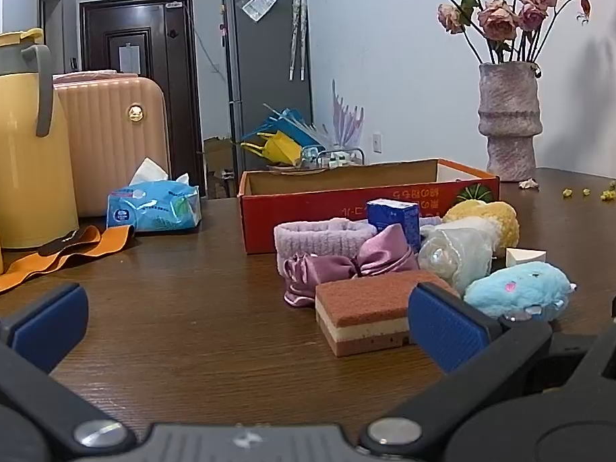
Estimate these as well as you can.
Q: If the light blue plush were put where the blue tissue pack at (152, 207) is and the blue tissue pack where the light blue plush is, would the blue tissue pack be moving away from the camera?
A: no
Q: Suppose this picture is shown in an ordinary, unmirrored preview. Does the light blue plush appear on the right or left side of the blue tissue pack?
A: right
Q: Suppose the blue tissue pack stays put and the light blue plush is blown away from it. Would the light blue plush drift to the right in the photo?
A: yes
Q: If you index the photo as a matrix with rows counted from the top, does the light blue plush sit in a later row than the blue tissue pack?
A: yes
